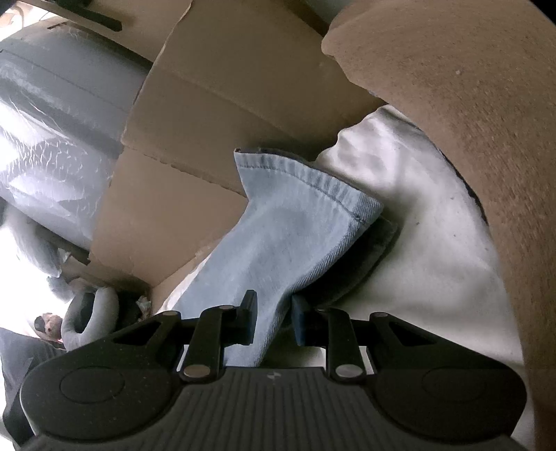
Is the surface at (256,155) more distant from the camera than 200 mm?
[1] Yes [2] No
[1] Yes
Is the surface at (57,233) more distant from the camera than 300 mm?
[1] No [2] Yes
[2] Yes
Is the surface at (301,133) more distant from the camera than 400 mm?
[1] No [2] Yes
[1] No
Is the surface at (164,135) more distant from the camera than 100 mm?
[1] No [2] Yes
[2] Yes
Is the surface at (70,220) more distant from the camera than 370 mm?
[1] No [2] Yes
[2] Yes
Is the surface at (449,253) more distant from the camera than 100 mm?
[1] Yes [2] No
[1] Yes
